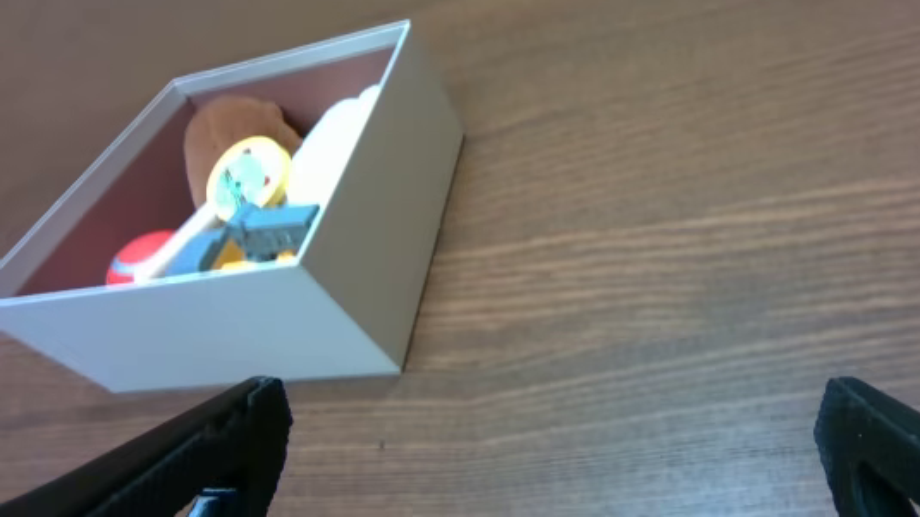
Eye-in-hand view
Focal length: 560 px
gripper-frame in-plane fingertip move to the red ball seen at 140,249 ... left by 23 cm, down by 8 cm
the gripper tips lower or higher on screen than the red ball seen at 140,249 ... lower
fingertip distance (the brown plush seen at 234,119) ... 33 cm
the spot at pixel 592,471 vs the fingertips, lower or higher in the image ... lower
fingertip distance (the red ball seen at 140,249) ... 32 cm
